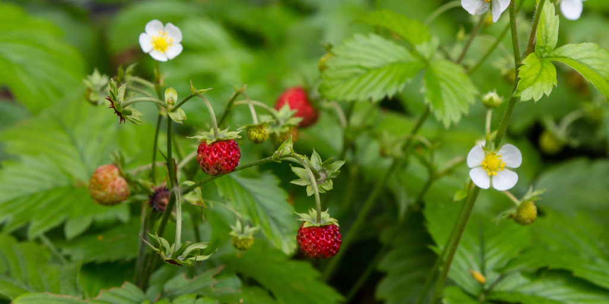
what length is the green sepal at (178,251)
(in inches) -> 0.7 inches.
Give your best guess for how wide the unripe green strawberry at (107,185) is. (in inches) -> 0.5 inches.
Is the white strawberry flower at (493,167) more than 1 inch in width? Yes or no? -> No.
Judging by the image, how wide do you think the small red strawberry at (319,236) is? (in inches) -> 0.5 inches.
